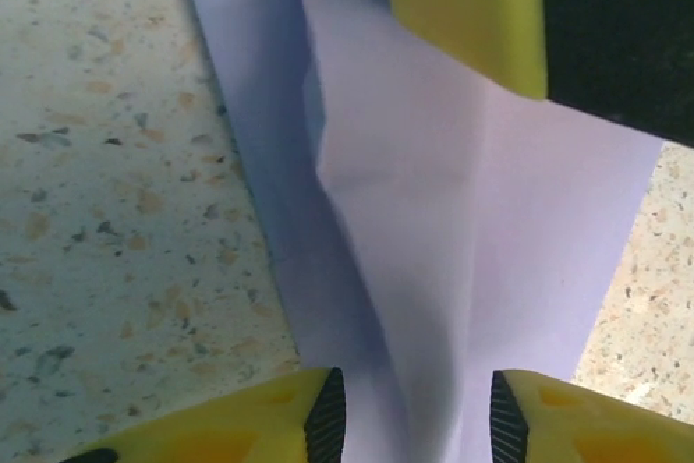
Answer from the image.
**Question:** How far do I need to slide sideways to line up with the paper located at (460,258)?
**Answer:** 1 cm to the right.

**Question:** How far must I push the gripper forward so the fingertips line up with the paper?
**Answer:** 3 cm.

